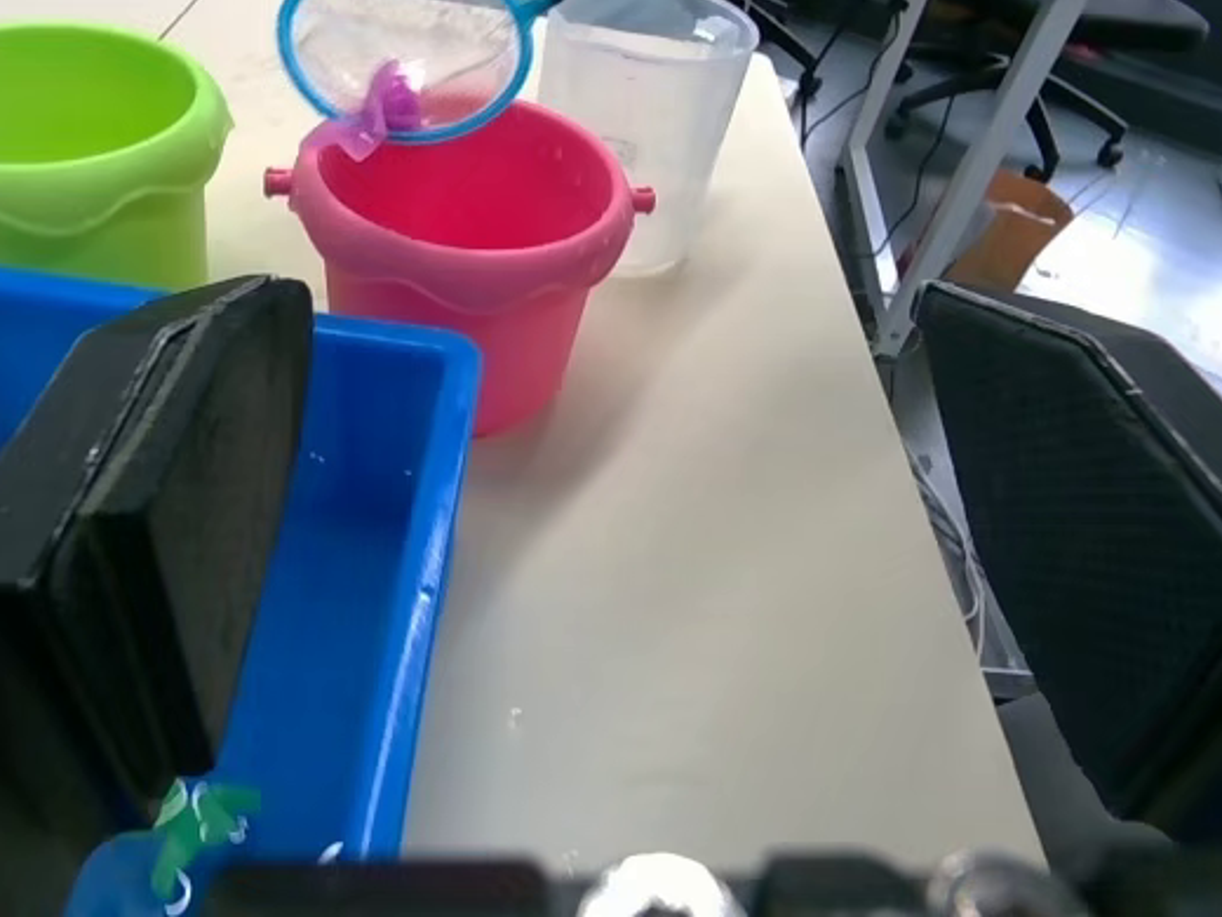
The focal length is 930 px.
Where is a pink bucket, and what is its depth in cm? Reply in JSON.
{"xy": [511, 189], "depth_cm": 34.9}
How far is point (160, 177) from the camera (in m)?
0.280
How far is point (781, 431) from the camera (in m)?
0.364
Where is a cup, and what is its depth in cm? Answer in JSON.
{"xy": [647, 52], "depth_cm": 35.9}
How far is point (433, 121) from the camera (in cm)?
31.1
